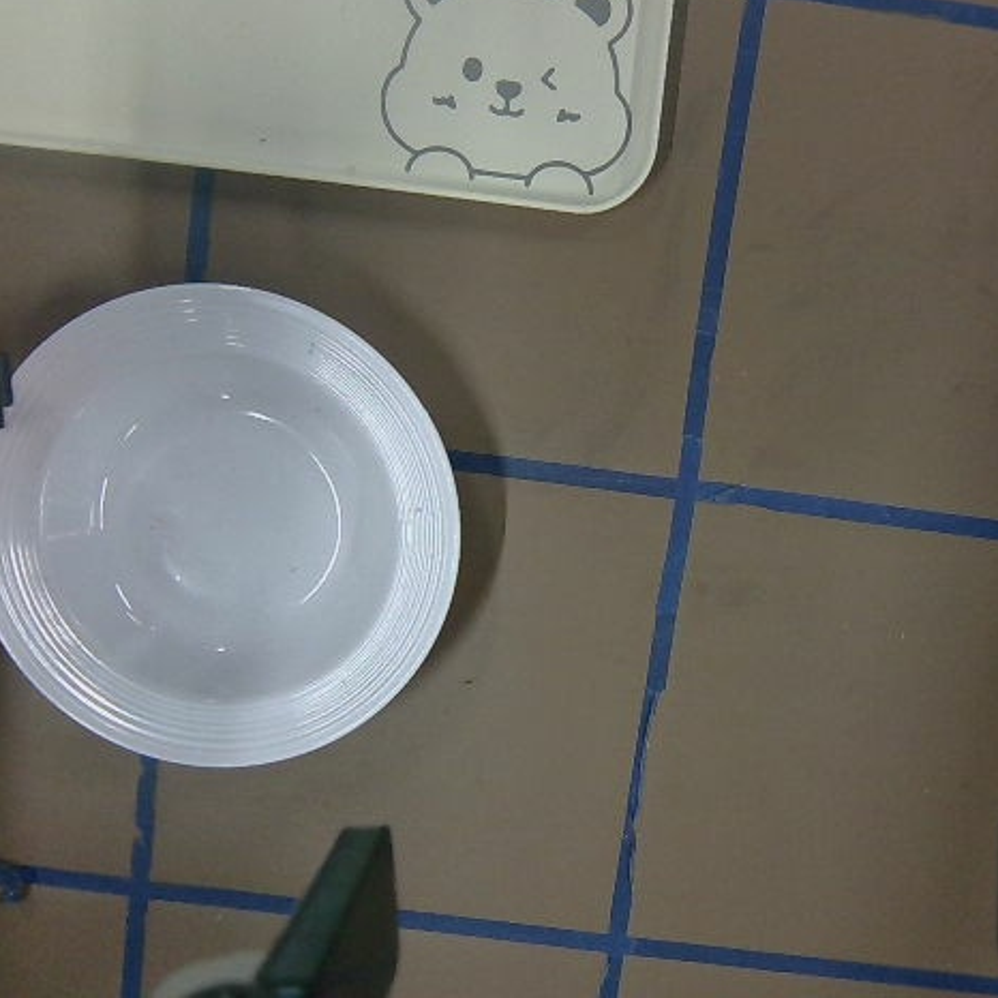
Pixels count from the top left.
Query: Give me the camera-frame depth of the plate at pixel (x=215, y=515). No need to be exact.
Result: It's about 48 centimeters away.
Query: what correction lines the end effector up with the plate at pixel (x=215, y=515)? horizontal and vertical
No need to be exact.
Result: Roughly 21 centimeters to the left and 1 centimeter up.
